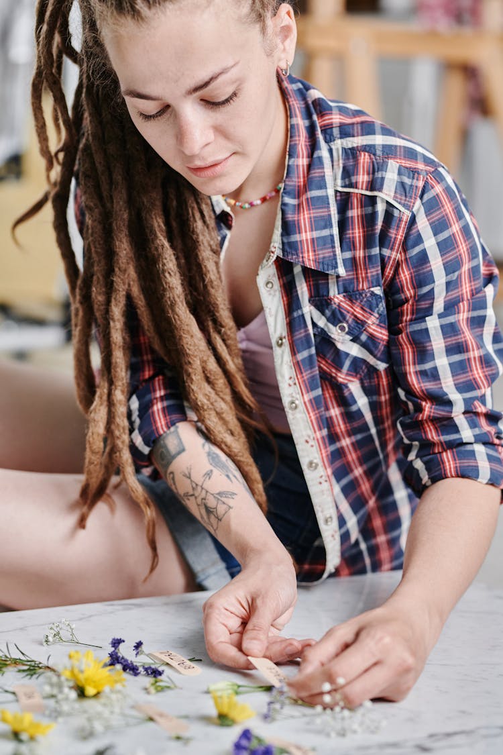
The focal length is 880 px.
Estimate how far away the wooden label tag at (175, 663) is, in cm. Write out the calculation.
Opposite edges: (156, 651), (198, 674)
Physical span ~ 5.3 cm
Span in the image = sqrt((198 - 156)**2 + (674 - 651)**2) = 48 px
Distance = focal length * physical span / span in the image = 880 * 5.3 / 48 = 97.2 cm
